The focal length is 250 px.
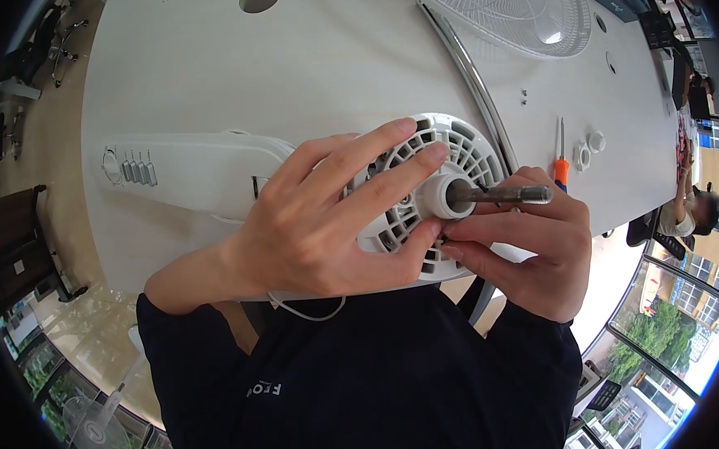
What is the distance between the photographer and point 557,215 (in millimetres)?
119

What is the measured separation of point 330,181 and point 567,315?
19.7 cm

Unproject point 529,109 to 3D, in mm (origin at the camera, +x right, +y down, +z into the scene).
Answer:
(270, -174, 302)

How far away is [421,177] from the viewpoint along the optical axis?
14.2cm

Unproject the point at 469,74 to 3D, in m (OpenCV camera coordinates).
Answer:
(0.147, -0.197, 0.269)

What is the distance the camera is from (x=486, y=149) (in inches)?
6.70

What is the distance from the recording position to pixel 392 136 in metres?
0.139

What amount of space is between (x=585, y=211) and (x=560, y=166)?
0.300 metres

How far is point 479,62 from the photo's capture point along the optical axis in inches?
10.85

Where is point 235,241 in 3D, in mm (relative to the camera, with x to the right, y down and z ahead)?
(-91, 14, 170)

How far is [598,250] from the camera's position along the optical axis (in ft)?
3.716

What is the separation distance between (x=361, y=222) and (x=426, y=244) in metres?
0.045

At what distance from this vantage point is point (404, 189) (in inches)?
5.41

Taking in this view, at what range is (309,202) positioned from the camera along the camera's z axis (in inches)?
5.26

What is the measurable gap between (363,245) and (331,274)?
0.101ft

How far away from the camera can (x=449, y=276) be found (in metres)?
0.173

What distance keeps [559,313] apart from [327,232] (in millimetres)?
172
